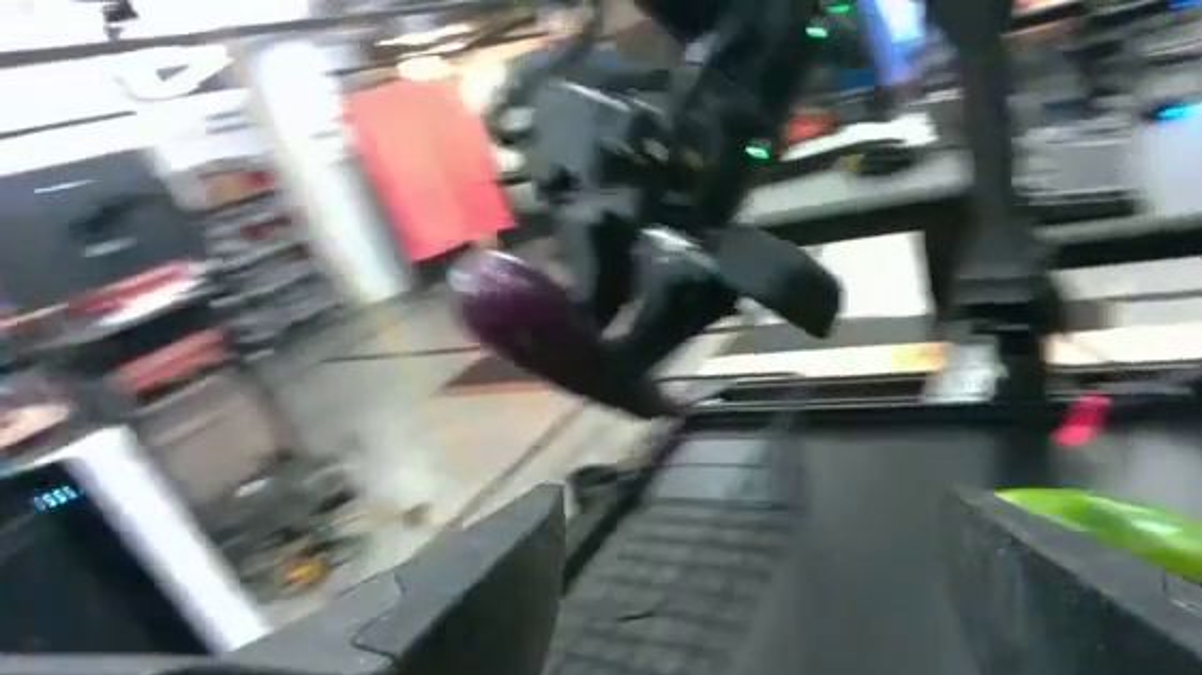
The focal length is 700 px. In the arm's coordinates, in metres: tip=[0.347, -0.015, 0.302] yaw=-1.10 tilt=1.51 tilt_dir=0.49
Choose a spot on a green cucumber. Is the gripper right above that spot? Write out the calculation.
Green cucumber: at (1164, 536)
Going straight down, the gripper lands: below the picture
Error right in the picture: about 0.236 m
Error up in the picture: about 0.276 m
Picture right, in the arm's axes = (cos(yaw), sin(yaw)) = (cos(-1.10), sin(-1.10)) = (0.454, -0.891)
Picture up, in the arm's axes = (-sin(yaw), cos(yaw)) = (0.891, 0.454)
Move = error right * picture right + error up * picture up = 0.236 * (0.454, -0.891) + 0.276 * (0.891, 0.454) = (0.353, -0.085) m
New position = tip + move = (0.347, -0.015) + (0.353, -0.085) = (0.700, -0.100) m
Length of the move = sqrt(0.353^2 + (-0.085)^2) = 0.363 m
Lined up (within 0.02 m)? 0.363 >= 0.02, so no
